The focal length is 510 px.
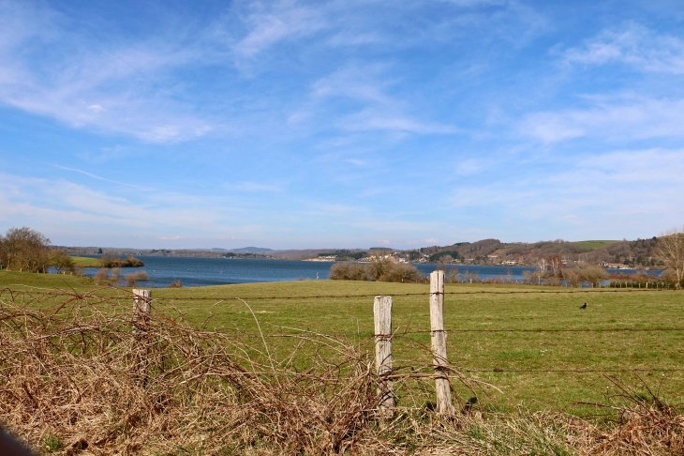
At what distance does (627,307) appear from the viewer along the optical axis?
939 inches

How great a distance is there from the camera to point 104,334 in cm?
575

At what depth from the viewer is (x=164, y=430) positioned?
4.75 metres

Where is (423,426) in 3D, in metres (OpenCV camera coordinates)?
(0.75, 1.83, 4.72)

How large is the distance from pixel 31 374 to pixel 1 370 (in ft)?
0.91

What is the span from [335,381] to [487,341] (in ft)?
33.0

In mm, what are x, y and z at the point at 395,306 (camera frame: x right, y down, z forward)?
(2749, 3992, 26062)

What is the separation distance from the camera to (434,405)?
6129 millimetres

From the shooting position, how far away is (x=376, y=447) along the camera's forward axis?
425 cm

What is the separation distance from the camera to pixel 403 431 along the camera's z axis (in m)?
4.70

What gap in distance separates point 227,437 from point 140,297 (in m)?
2.06

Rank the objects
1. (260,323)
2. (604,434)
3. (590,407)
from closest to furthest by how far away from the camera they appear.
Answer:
(604,434) < (590,407) < (260,323)

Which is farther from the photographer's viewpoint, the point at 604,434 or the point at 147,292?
the point at 147,292

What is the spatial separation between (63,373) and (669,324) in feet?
59.8

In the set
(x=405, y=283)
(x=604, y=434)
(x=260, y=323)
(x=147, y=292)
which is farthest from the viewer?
(x=405, y=283)

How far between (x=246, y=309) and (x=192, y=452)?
60.0ft

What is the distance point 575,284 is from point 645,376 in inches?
2149

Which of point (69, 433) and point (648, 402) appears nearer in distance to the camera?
point (69, 433)

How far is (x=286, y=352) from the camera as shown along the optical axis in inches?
452

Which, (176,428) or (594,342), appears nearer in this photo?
(176,428)

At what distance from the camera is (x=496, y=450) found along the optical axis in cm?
416

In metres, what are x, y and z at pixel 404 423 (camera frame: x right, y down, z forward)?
(0.58, 1.83, 4.79)

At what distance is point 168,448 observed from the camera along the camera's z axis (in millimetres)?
4402
